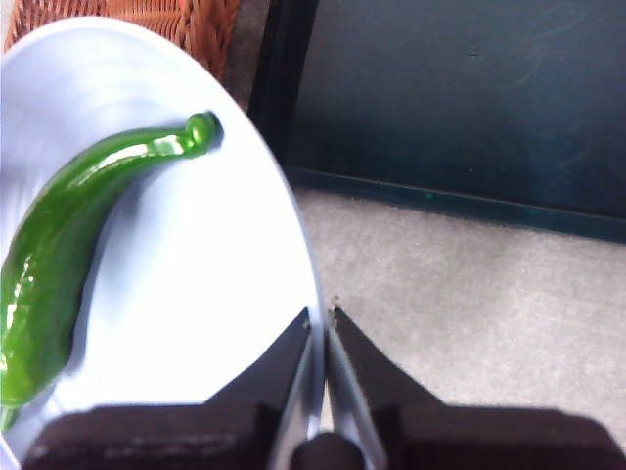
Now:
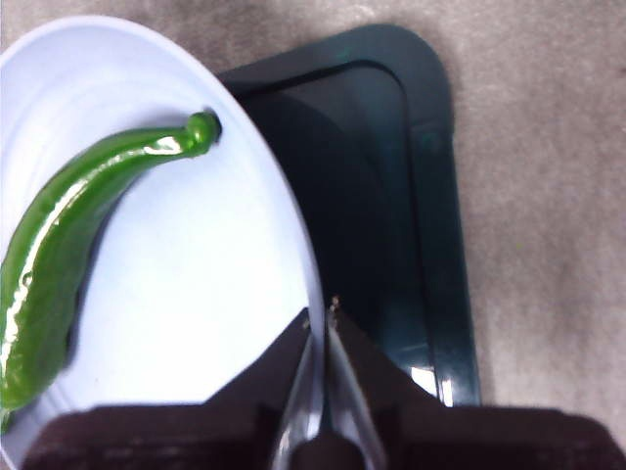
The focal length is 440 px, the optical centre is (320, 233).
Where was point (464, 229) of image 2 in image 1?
out of view
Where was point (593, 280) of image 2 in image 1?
out of view
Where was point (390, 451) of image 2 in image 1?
on the gripper
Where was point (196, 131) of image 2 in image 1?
moved
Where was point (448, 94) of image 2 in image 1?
out of view
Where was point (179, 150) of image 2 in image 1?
moved
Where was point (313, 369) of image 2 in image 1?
on the gripper
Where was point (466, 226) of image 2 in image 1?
out of view
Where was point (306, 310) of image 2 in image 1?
on the gripper
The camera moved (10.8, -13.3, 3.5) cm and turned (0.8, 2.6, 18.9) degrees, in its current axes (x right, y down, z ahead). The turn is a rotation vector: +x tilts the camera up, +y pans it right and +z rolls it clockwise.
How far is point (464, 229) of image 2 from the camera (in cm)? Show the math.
Same point in image 1: out of view, so can't triangulate
Depth by eye ≈ 13.9 cm
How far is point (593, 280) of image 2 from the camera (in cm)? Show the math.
Same point in image 1: out of view, so can't triangulate
Depth by eye ≈ 12.4 cm
